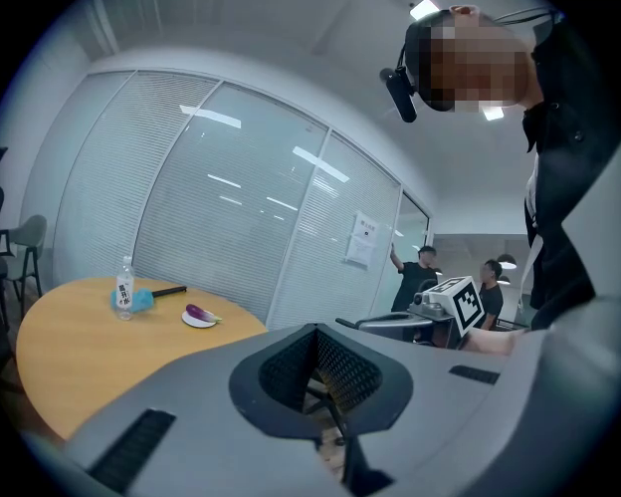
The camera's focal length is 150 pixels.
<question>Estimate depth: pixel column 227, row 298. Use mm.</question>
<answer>960 mm.</answer>
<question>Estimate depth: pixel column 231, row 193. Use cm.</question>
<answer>94.0 cm.</answer>
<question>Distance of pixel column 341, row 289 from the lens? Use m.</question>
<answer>1.328 m.</answer>
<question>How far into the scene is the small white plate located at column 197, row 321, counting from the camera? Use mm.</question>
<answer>527 mm.</answer>
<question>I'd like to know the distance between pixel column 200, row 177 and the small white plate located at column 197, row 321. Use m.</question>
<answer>0.903 m.</answer>
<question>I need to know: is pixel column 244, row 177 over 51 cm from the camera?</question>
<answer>Yes.</answer>
